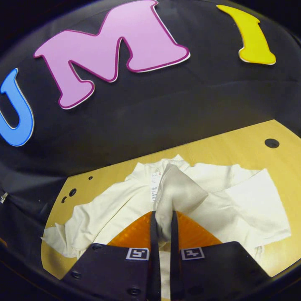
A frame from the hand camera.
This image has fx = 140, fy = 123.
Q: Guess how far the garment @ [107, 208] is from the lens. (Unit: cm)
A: 38.7 cm
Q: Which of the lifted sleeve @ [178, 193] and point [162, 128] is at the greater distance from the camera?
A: point [162, 128]
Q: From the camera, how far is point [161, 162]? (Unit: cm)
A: 46.4 cm
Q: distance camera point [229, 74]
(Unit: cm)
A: 28.2 cm
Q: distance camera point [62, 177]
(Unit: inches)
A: 24.3 in
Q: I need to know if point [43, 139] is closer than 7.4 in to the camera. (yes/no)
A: no
